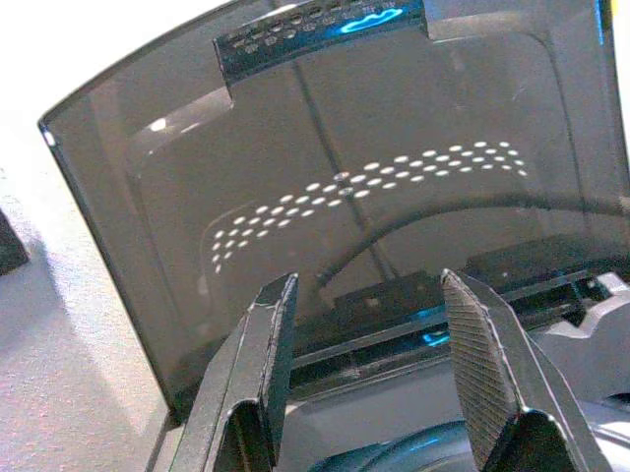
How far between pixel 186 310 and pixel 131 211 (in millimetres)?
91

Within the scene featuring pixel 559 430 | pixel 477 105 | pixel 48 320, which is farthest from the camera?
pixel 48 320

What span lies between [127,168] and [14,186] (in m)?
0.166

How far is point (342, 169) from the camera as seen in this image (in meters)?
0.309

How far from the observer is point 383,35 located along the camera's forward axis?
0.289 metres

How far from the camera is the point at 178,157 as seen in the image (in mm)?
306

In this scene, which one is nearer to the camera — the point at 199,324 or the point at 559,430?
the point at 559,430

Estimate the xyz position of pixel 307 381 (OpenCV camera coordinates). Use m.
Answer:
(-0.009, 0.130, 0.355)

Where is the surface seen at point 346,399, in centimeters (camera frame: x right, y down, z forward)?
(2.5, 14.6, 35.3)

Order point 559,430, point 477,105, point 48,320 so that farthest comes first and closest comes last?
point 48,320, point 477,105, point 559,430

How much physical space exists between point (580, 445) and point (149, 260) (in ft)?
1.044

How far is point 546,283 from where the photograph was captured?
343 mm

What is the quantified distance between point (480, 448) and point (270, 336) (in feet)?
0.156

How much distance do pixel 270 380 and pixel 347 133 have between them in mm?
253

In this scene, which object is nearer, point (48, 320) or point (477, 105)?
point (477, 105)

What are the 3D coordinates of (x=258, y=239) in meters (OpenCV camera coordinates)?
(-0.048, 0.004, 0.321)

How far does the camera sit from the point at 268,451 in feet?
0.235

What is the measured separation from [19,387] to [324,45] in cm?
38.7

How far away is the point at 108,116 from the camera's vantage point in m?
0.303

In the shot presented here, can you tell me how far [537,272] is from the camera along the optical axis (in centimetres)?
34.2

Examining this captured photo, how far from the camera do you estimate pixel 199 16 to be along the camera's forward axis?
287 millimetres

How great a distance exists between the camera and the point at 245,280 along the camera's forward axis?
32.9cm

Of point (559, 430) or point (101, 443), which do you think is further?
point (101, 443)
